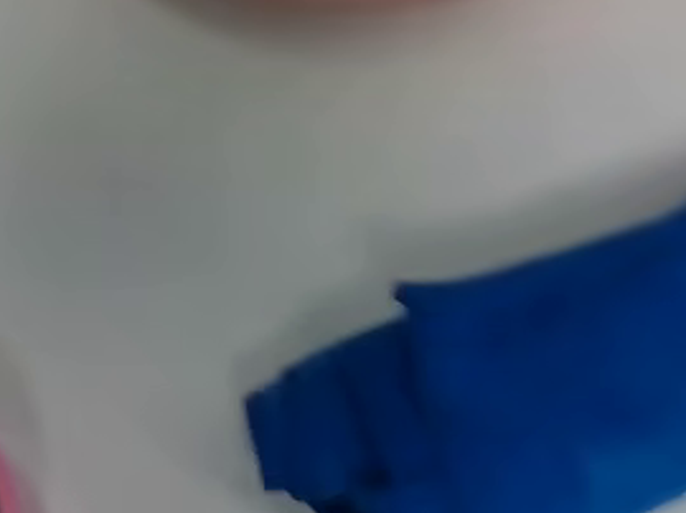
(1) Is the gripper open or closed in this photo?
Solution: Can't tell; no gripper clearly visible
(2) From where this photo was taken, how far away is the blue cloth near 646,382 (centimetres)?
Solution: 36.9 centimetres
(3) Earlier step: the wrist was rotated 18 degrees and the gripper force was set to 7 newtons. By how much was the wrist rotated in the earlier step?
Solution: The wrist was rotated 18 degrees.
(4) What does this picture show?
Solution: A blurry close-up of a blue, fabric-like object on a pale grey surface, with a bit of pink at the lower left edge and a reddish-brown shape at the top.
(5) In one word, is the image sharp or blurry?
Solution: Blurry
